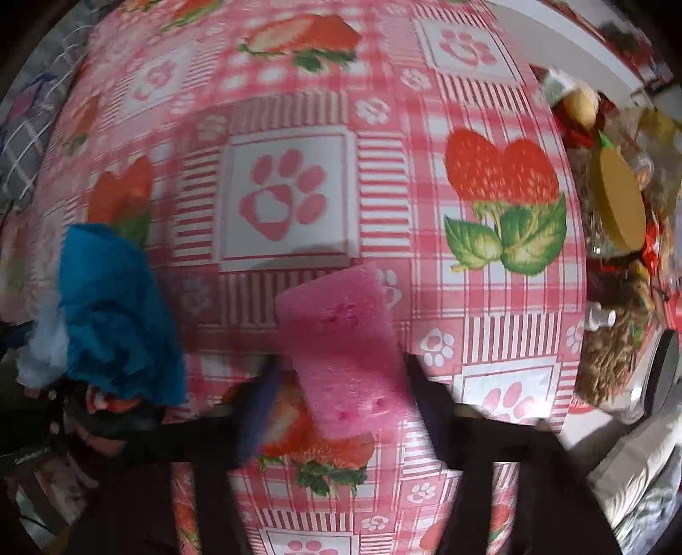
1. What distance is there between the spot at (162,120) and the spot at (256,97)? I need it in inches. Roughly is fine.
I'd say 3 inches.
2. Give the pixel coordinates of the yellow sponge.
I don't see a yellow sponge.
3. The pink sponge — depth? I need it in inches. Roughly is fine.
Around 4 inches.
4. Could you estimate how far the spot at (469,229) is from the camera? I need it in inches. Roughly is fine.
It's 5 inches away.
